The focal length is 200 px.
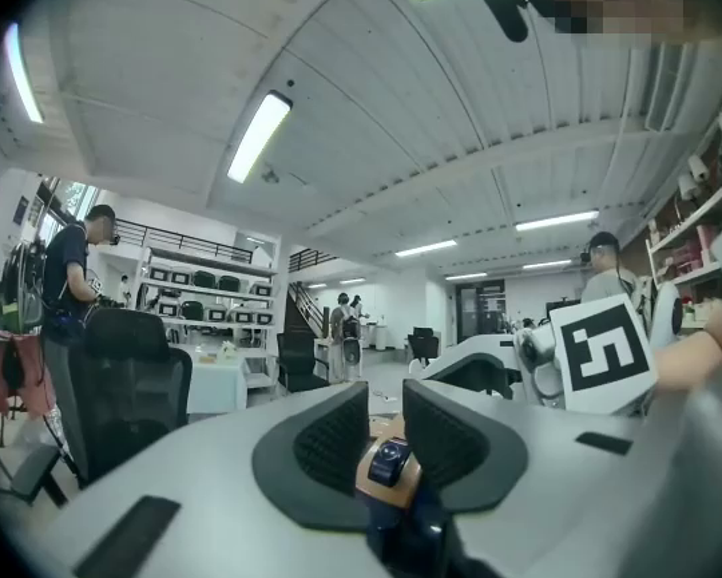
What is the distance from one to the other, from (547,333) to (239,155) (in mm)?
2132

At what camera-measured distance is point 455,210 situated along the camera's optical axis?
2.694 m

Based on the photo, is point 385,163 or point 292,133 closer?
point 292,133

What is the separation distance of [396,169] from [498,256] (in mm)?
3517

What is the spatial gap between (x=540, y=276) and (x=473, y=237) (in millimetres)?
2283

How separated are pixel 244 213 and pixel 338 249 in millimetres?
1926

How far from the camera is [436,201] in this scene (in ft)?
8.304

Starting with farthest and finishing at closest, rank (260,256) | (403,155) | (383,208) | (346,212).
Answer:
(260,256) → (346,212) → (383,208) → (403,155)

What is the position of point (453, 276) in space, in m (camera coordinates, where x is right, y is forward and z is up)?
(2.238, 4.533, 0.309)

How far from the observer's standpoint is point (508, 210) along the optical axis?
7.916 ft

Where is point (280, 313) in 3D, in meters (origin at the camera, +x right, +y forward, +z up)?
(-1.343, 3.266, -0.409)

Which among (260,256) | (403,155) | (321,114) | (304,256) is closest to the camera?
(321,114)

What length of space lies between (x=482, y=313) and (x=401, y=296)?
203.4cm

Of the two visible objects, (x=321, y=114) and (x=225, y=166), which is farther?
(x=225, y=166)

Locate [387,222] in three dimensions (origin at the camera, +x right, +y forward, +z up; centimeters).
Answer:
(42.4, 325.4, 111.4)

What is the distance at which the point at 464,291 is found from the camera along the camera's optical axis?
4.636 meters

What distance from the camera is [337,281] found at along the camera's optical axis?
5.581 metres

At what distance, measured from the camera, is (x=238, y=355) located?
212.1 centimetres

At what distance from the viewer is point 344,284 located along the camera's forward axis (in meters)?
5.536

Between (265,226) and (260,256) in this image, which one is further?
(260,256)

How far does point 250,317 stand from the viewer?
266.9 cm

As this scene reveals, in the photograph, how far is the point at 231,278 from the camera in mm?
2536

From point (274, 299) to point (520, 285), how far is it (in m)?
5.206
